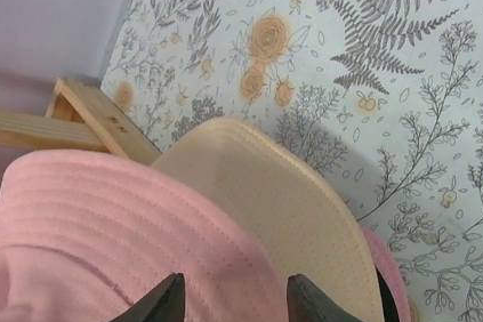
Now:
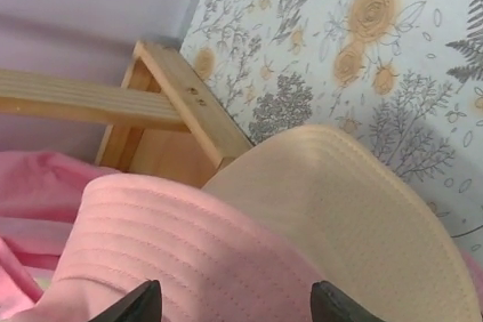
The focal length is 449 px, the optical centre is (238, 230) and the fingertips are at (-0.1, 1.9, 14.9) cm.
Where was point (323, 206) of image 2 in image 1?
[230, 181]
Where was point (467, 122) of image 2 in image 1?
[354, 121]
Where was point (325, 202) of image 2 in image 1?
[233, 177]
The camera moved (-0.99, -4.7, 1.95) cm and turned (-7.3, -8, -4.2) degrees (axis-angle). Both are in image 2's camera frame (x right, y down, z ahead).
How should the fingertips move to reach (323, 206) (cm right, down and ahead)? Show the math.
In image 1: (230, 181)
Lens distortion: small
Corrected for the turn = (230, 181) rotated by (7.3, 8, 4.2) degrees = (299, 123)
Parallax in y = 123 - 206 = -83 px
Pixels from centre = 123 - 230 = -107 px
Depth = (focal length × move down - pixels from centre × move ahead) / parallax = (449 × (-4.7) - (-107) × 1.95) / (-83) = (-2110.3 - (-208.65)) / (-83) = -1901.65 / (-83) = 22.9 cm
Right of the camera = (x - centre x) × depth / focal length = (323 - 238) × 22.9 / 449 = 4.3 cm
Down from the camera = (y - centre y) × depth / focal length = (206 - 230) × 22.9 / 449 = -1.2 cm
Offset = (right, down, depth) - fingertips = (4.3, -1.2, 22.9) - (-0.1, 1.9, 14.9) = (4.4, -3.1, 8.0) cm
Is that point where the fingertips would close? no
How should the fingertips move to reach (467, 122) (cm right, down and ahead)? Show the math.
In image 1: (354, 121)
Lens distortion: small
Corrected for the turn = (354, 121) rotated by (7.3, 8, 4.2) degrees = (441, 63)
Parallax in y = 63 - 122 = -59 px
Pixels from centre = 63 - 230 = -167 px
Depth = (focal length × move down - pixels from centre × move ahead) / parallax = (449 × (-4.7) - (-167) × 1.95) / (-59) = (-2110.3 - (-325.65)) / (-59) = -1784.65 / (-59) = 30.2 cm
Right of the camera ≈ 15.6 cm
Down from the camera ≈ -7.3 cm
Offset = (right, down, depth) - fingertips = (15.6, -7.3, 30.2) - (-0.1, 1.9, 14.9) = (15.7, -9.2, 15.3) cm
Is that point where the fingertips would close? no
